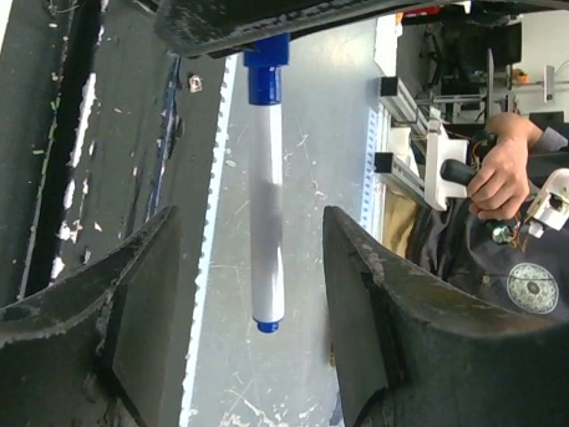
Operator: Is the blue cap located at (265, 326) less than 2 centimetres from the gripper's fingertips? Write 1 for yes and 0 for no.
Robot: 0
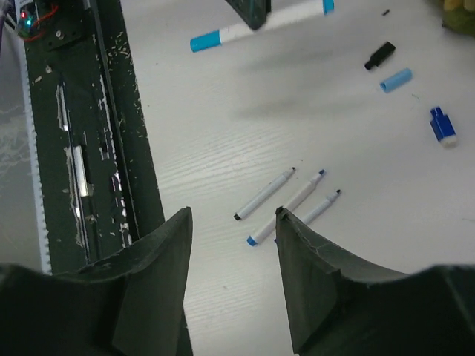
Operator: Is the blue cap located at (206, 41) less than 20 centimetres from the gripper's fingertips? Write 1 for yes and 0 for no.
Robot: 1
